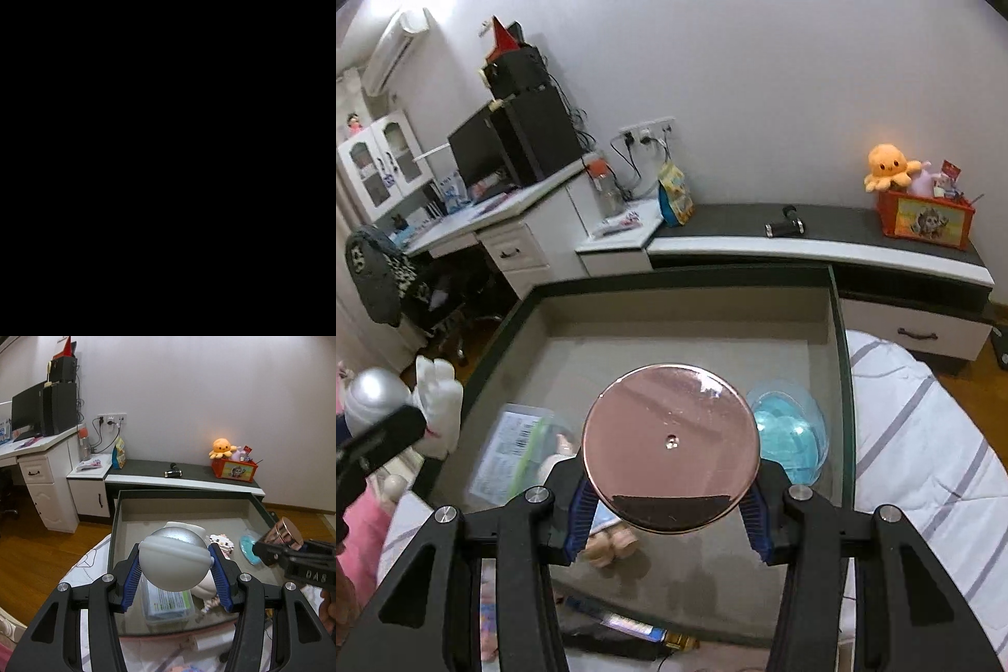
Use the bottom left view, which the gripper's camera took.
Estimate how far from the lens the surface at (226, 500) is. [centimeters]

Its depth is about 32.2 centimetres.

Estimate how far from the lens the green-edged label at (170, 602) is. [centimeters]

Its depth is about 15.6 centimetres.

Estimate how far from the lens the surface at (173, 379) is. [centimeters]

Its depth is about 89.7 centimetres.

